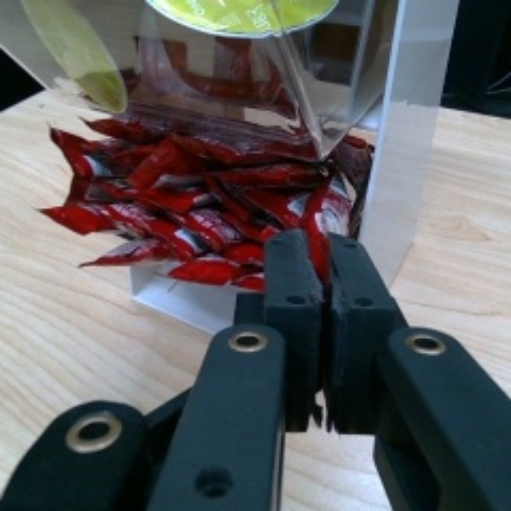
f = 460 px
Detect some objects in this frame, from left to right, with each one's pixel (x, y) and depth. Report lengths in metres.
red snack packet: [77, 218]; 0.193 m
red snack packet: [81, 190]; 0.202 m
red snack packet: [86, 158]; 0.195 m
red snack packet: [130, 128]; 0.171 m
red snack packet: [139, 250]; 0.173 m
red snack packet: [167, 165]; 0.164 m
red snack packet: [175, 201]; 0.177 m
red snack packet: [207, 269]; 0.168 m
red snack packet: [209, 226]; 0.175 m
red snack packet: [245, 254]; 0.176 m
red snack packet: [254, 282]; 0.171 m
red snack packet: [286, 207]; 0.173 m
red snack packet: [294, 173]; 0.165 m

